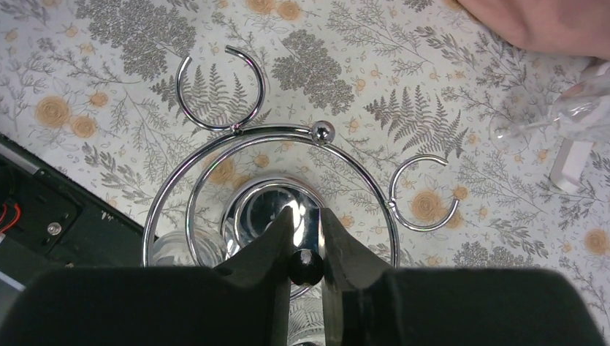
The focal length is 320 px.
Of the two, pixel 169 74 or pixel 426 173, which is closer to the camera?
pixel 169 74

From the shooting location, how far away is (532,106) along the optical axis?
47.3 centimetres

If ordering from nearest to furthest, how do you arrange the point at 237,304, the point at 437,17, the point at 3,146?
the point at 237,304
the point at 3,146
the point at 437,17

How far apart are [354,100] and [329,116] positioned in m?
0.044

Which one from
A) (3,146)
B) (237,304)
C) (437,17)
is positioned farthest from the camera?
(437,17)

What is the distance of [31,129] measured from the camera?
1.288 feet

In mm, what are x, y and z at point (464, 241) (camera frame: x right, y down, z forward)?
(230, 98, 447)

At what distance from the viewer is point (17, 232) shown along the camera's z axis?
376 millimetres

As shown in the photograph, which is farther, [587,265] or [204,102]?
[587,265]

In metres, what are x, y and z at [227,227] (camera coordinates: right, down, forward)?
(-0.097, 0.068, 0.395)

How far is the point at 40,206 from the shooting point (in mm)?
380

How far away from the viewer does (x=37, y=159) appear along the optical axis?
0.392 meters

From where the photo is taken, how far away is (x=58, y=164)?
0.393 m

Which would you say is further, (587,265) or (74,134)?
(587,265)

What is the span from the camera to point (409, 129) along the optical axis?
448mm

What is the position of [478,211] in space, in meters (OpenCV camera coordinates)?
(0.252, 0.056, 0.452)

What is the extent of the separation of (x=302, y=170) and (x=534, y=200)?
1.155 feet

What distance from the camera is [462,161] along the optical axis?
0.454 meters

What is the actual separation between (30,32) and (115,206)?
244 mm

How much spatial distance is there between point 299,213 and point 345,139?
0.400 ft

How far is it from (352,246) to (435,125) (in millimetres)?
407

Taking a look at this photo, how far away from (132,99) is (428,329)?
45.8cm

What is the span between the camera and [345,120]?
43.9 centimetres
